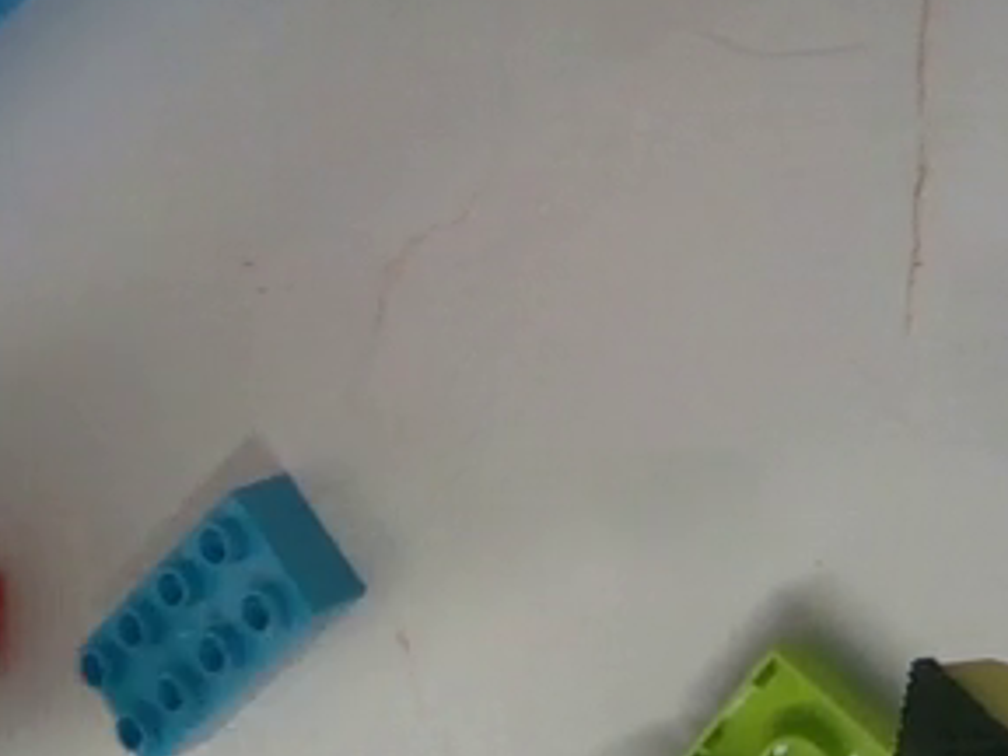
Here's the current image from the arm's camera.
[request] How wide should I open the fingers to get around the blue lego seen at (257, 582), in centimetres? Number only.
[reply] 3.3
